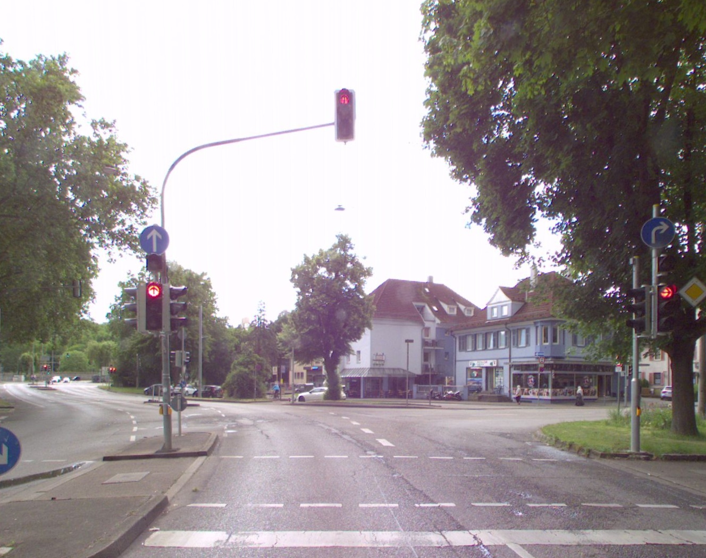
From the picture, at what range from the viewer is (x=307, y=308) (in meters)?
36.1

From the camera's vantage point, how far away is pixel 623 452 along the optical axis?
10002 mm

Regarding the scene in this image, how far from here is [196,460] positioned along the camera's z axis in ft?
29.8

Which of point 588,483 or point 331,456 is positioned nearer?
point 588,483

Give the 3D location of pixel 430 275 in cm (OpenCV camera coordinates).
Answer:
(1012, -16, 6799)

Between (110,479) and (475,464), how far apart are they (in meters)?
6.14

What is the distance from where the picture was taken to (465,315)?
6358cm

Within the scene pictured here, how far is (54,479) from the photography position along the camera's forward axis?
7.94 m

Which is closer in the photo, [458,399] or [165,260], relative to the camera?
[165,260]

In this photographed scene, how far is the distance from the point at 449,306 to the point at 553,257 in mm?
46040

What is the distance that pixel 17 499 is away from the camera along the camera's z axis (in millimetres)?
6517

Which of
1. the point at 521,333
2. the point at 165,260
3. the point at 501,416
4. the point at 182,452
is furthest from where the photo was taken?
the point at 521,333

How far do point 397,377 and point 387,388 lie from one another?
3392mm

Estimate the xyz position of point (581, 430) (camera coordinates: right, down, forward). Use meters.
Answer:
(7.17, 4.66, 15.58)

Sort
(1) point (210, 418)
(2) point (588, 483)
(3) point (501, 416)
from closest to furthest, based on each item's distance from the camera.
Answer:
(2) point (588, 483) → (1) point (210, 418) → (3) point (501, 416)

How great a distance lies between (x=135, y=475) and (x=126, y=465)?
157 centimetres

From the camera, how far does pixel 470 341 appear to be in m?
52.8

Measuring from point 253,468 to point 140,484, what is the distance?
1.99 m

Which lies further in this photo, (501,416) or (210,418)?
(501,416)

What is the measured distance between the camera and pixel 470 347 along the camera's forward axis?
52619mm

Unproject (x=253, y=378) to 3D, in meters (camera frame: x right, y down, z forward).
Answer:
(-8.36, 8.27, 42.70)

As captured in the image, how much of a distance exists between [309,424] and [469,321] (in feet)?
129

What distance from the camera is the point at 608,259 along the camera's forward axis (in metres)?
14.5
